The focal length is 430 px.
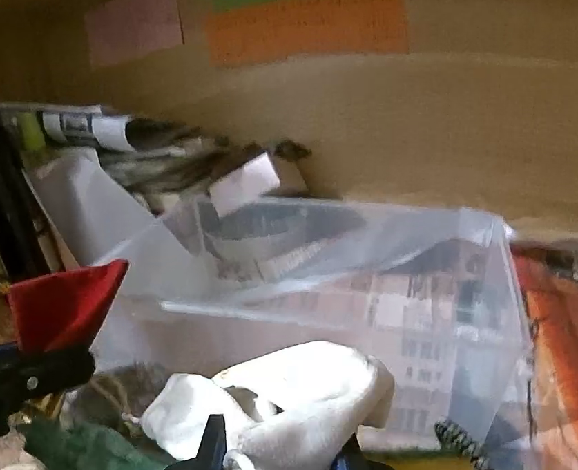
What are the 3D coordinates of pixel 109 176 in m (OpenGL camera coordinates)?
(-0.168, 0.061, -0.379)

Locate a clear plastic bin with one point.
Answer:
(342, 297)

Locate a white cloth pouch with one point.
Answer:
(286, 413)

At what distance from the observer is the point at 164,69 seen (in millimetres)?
460

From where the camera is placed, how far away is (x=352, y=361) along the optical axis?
0.385 feet

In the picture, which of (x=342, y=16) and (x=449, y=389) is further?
(x=342, y=16)

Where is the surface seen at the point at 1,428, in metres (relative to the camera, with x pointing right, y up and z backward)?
(-0.101, -0.062, -0.112)

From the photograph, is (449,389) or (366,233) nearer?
(449,389)

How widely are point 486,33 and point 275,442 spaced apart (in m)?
0.378

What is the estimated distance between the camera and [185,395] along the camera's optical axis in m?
0.133

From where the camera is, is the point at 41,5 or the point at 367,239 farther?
the point at 41,5

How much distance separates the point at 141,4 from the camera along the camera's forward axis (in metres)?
0.433

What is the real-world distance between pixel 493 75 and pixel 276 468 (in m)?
0.373

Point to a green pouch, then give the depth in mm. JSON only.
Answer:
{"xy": [86, 462], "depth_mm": 149}

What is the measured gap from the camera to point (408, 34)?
13.99 inches

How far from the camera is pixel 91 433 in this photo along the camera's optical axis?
157mm

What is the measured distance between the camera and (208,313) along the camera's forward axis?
204 mm

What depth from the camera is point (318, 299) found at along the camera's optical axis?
0.340 metres

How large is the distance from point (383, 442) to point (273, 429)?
12.8cm
